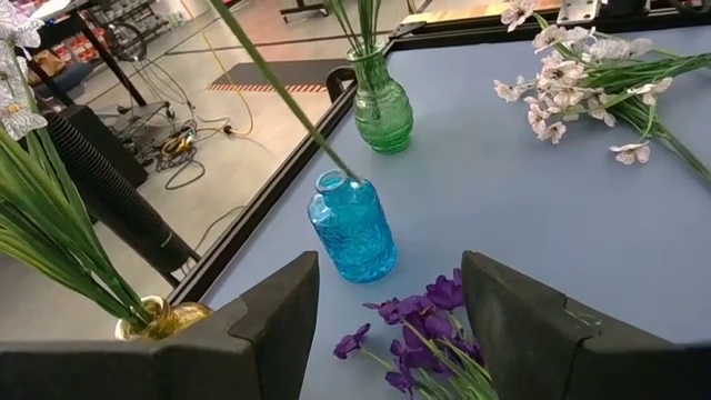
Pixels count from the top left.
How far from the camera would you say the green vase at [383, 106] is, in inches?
about 17.1 inches

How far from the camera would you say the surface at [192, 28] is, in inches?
about 188.5 inches

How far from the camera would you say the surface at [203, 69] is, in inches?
about 149.6 inches

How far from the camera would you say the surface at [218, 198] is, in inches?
about 81.3 inches

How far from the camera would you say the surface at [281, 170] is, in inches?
about 19.7 inches

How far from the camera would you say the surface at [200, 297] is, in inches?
about 15.4 inches

